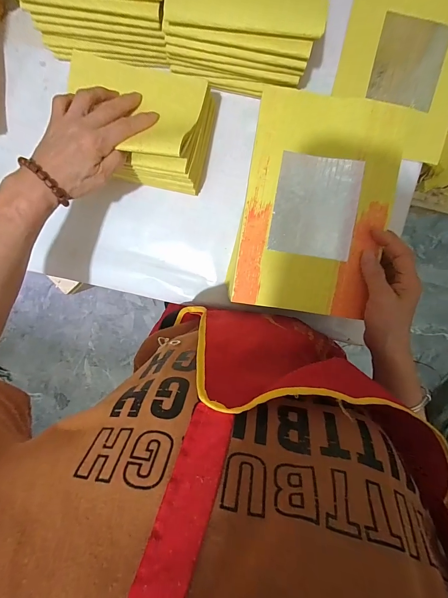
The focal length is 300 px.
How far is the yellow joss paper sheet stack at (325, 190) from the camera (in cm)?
32.4
